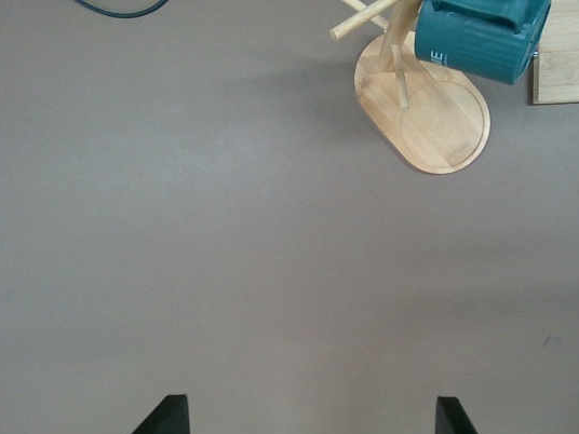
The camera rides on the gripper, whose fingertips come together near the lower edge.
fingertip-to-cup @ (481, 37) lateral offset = 13.1 cm to the right
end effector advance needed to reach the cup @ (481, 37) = 21.1 cm
